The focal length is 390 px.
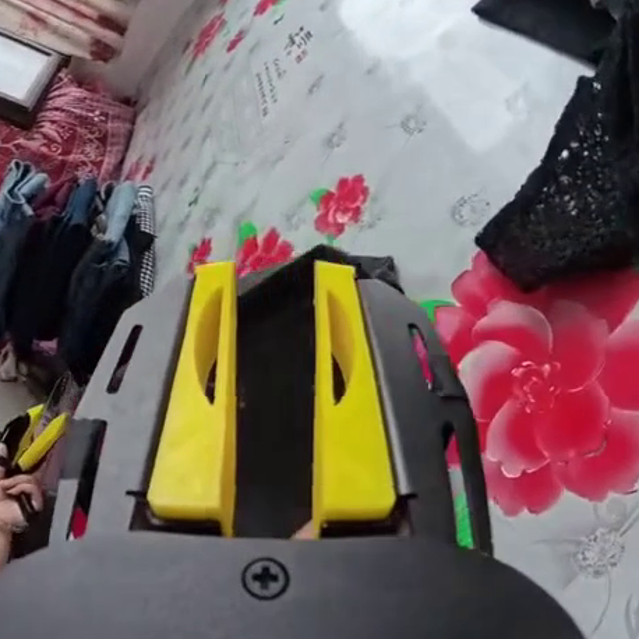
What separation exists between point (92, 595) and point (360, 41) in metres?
0.583

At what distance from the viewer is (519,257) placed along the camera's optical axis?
0.244 m

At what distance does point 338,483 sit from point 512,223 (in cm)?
25.3

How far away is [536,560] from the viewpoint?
0.204 m

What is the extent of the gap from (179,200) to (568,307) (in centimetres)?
70.8

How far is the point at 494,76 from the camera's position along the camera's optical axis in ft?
0.985

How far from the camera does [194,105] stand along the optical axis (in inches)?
32.77

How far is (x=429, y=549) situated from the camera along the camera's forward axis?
5.4 centimetres

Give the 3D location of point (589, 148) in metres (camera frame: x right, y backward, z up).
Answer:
(0.188, -0.219, 0.107)

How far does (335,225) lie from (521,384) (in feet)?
0.797

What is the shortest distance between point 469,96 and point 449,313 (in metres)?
0.203

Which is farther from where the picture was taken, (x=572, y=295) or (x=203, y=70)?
(x=203, y=70)

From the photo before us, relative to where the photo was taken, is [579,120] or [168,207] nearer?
[579,120]

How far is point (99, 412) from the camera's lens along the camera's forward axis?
2.81 inches

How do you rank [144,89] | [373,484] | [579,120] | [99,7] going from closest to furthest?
[373,484] < [579,120] < [99,7] < [144,89]

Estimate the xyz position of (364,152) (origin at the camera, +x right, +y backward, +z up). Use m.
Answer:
(0.053, -0.397, 0.176)

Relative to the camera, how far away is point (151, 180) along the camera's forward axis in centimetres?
89.7

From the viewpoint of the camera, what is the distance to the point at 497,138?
291 mm

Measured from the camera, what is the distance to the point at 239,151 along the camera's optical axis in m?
0.602

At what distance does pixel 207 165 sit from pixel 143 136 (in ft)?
2.077

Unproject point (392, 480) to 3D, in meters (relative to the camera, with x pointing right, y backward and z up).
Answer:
(0.014, -0.068, -0.029)

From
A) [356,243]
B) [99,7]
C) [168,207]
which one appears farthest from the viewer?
[99,7]

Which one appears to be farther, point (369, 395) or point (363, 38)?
point (363, 38)
